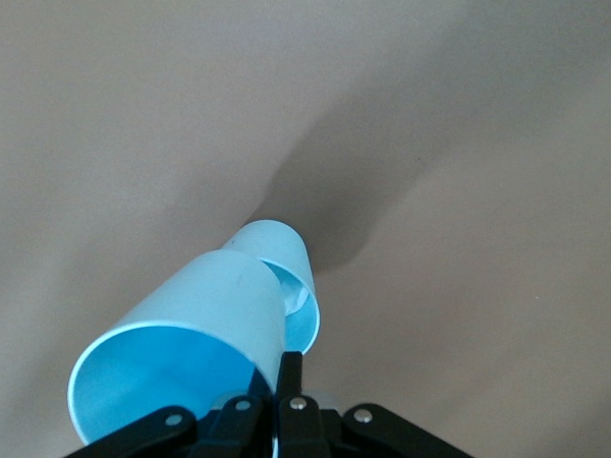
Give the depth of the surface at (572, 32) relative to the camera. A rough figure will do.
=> 24 cm.
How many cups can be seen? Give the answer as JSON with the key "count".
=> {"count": 2}
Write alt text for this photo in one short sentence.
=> A black gripper at two light blue cups lying on a plain greyish surface.
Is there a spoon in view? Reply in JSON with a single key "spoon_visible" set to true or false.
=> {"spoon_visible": false}
